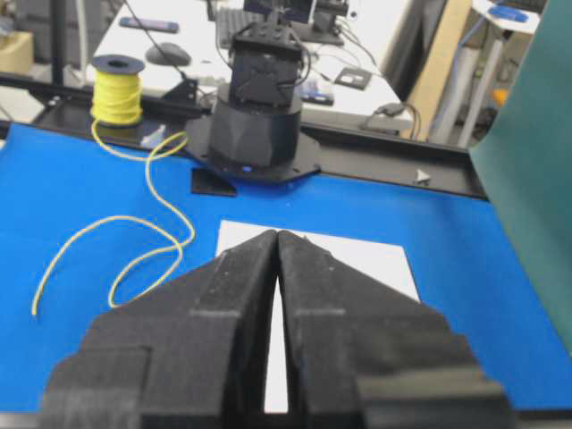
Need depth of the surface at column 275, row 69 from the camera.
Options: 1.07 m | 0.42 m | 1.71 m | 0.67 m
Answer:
0.67 m
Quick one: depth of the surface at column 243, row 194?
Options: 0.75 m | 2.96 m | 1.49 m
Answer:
0.75 m
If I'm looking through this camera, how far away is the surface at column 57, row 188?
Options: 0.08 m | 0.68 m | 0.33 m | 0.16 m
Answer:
0.68 m
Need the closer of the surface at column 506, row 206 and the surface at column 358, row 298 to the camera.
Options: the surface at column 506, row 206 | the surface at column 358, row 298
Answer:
the surface at column 358, row 298
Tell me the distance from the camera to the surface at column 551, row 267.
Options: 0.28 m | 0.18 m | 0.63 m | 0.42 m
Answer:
0.63 m
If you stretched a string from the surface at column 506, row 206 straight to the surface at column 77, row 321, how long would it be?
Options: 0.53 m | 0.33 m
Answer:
0.53 m
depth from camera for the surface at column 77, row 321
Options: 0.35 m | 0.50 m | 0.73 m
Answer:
0.50 m
